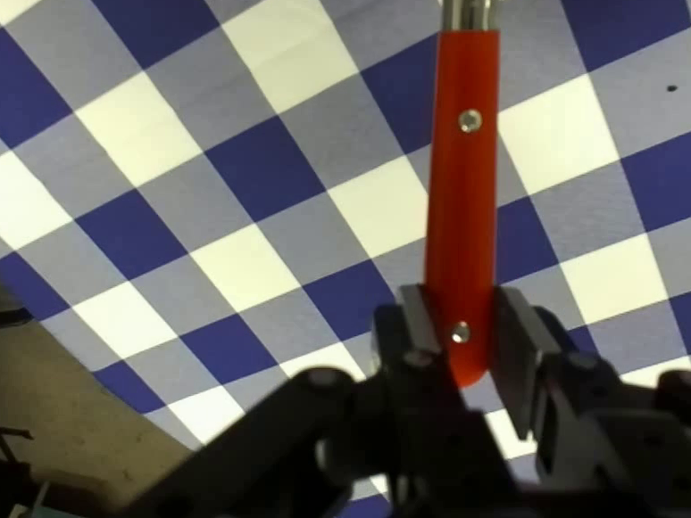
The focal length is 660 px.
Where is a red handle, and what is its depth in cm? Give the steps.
Pixel: (462, 189)
Opposite edges: (429, 207), (495, 209)
Apparent size = sqrt((495 - 429)**2 + (209 - 207)**2) = 66 px
Physical size ~ 1.6 cm
Distance = focal length * physical size / apparent size = 660 * 1.6 / 66 = 16.0 cm
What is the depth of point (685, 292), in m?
0.328
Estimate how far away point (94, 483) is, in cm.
168.8
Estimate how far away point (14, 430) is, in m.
1.591
